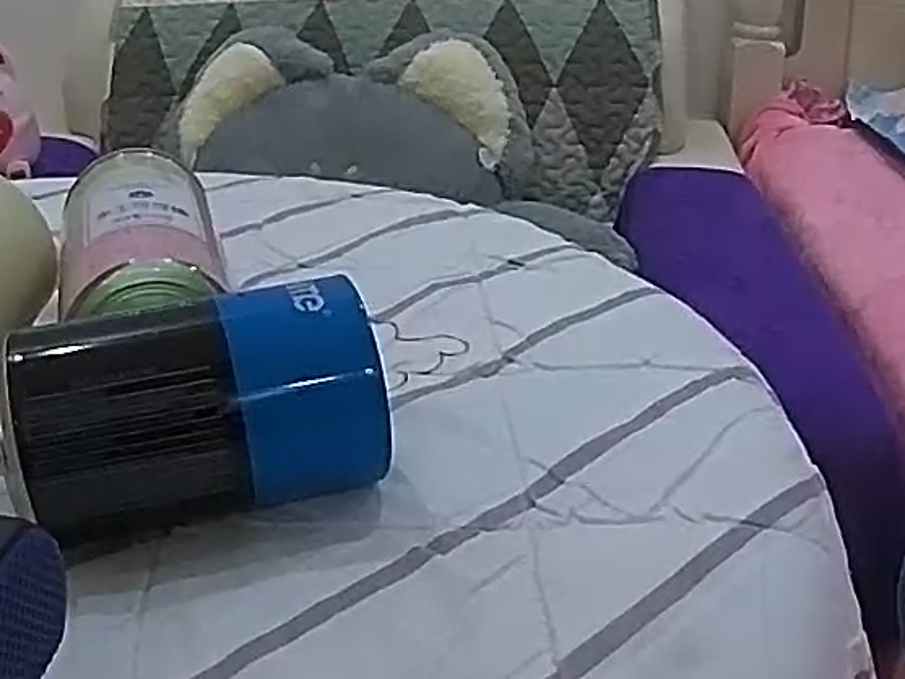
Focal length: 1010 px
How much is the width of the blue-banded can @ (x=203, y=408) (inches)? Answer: roughly 2.4in
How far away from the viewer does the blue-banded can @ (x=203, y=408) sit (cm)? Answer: Around 26.3cm.
